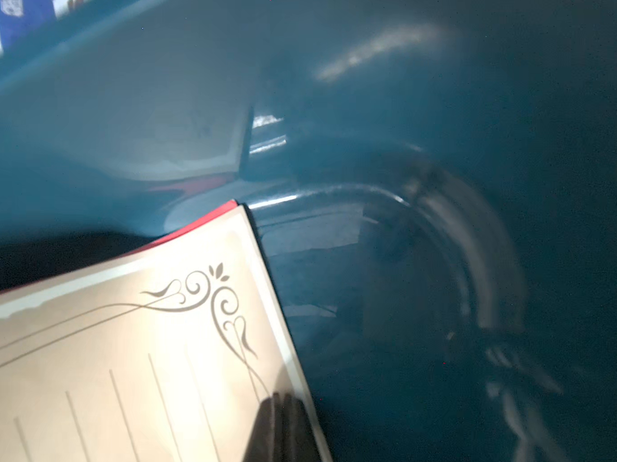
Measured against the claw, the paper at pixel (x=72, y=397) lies left.
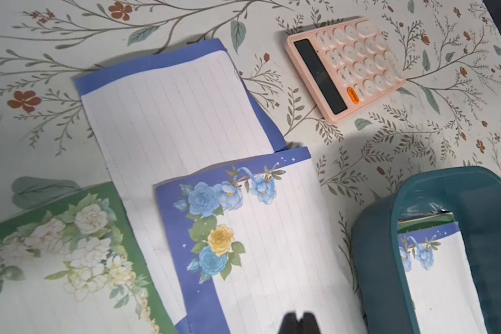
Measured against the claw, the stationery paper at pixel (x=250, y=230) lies left.
